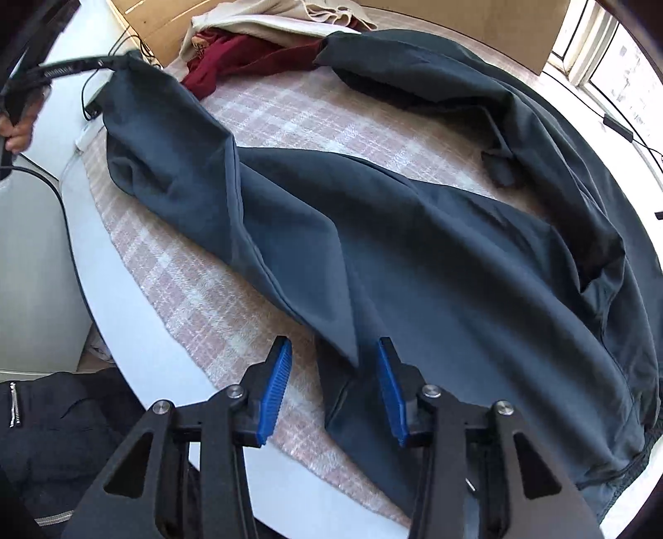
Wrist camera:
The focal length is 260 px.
Pixel (303, 142) appears at a camera distance of 184 mm.
Pixel (340, 379) and pixel (383, 421) sit about 35 mm from each other.
Looking through the camera, pixel (187, 274) is about 168 mm away.
From the camera's viewpoint, the farther of pixel (204, 356) and pixel (291, 461) is pixel (204, 356).
In this image, the depth of pixel (307, 482) is roughly 129 mm.
Measured from the camera, pixel (383, 421) is 129 mm away.
The distance from the camera to pixel (340, 379) is 136 mm.
